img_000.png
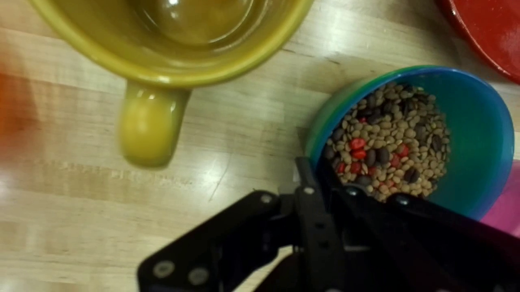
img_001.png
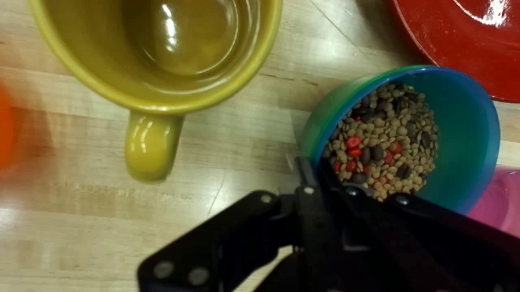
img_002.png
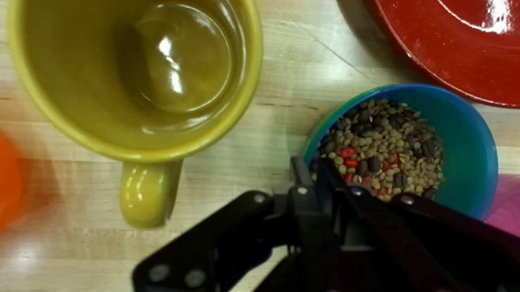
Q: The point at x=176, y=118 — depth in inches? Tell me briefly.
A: 7.7 inches, roughly.
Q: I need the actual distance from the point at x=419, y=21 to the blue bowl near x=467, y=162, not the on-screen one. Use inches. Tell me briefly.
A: Straight line: 3.9 inches.
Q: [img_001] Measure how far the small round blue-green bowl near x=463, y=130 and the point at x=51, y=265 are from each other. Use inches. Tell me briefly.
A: Best guess: 12.7 inches.
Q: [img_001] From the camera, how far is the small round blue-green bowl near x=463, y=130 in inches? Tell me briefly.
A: About 7.8 inches.
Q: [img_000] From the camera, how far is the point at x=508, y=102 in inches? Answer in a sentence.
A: The depth is 8.8 inches.
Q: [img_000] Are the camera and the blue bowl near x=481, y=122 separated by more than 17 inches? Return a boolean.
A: False
